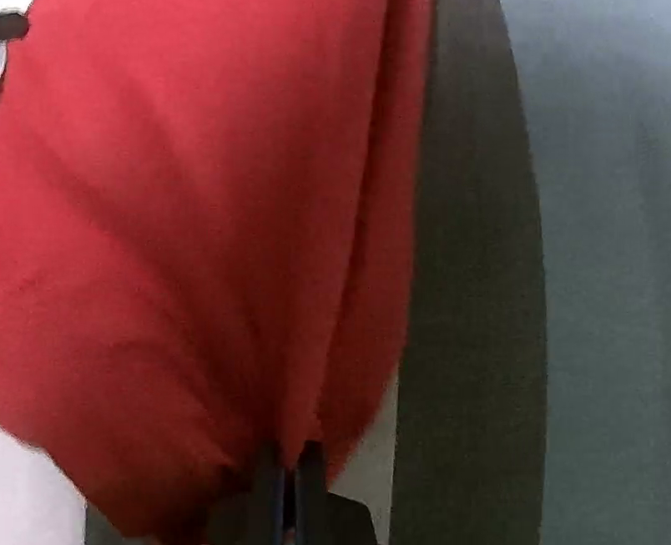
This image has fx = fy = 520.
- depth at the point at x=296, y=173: 14.9cm
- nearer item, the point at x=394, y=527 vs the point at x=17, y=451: the point at x=394, y=527
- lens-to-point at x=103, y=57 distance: 18.9cm
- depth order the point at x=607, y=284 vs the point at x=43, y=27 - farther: the point at x=43, y=27
